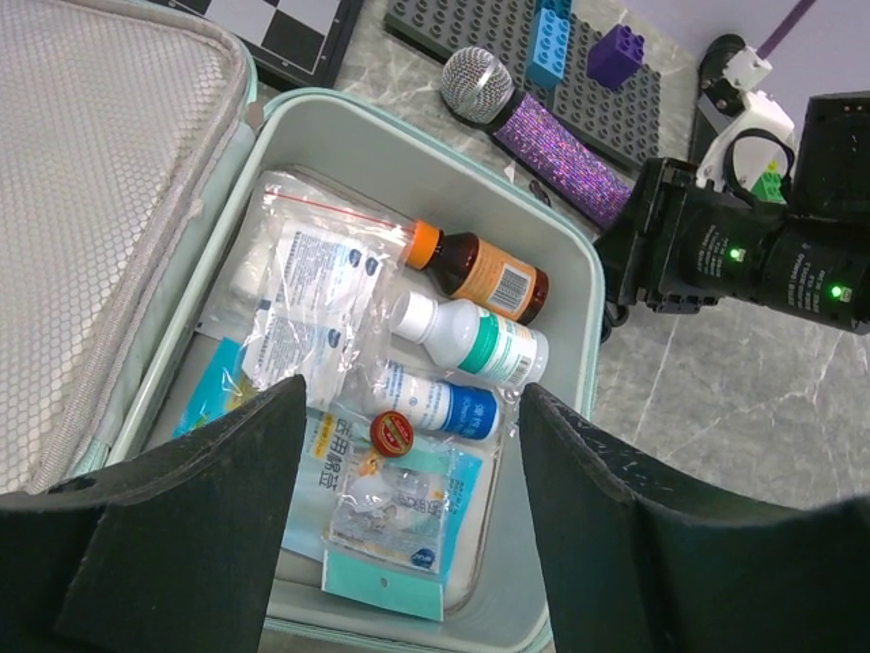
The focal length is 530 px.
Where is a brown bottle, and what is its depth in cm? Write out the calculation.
Pixel: (476, 272)
Opposite edges: (411, 243), (542, 302)
Apparent size = √((542 − 411)² + (302 − 243)²) = 144 px
True size ≈ 9.7 cm
Depth = focal length × true size ÷ apparent size = 530 × 9.7 ÷ 144 = 35.7 cm
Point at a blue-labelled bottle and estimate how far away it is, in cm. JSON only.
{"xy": [435, 404], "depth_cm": 31.5}
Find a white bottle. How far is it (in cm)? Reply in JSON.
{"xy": [476, 339], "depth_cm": 32.5}
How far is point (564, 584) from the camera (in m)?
0.098
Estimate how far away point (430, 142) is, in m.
0.304
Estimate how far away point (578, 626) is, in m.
0.090
